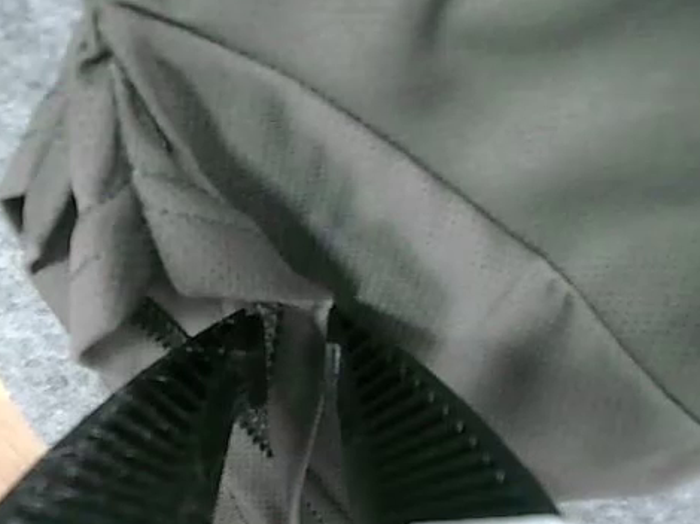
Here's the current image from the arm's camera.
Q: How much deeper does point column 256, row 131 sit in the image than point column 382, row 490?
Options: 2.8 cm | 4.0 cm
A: 2.8 cm
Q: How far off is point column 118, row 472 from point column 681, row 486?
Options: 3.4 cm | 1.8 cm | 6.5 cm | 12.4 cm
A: 12.4 cm
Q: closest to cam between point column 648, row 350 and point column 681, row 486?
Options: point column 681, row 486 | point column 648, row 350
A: point column 648, row 350
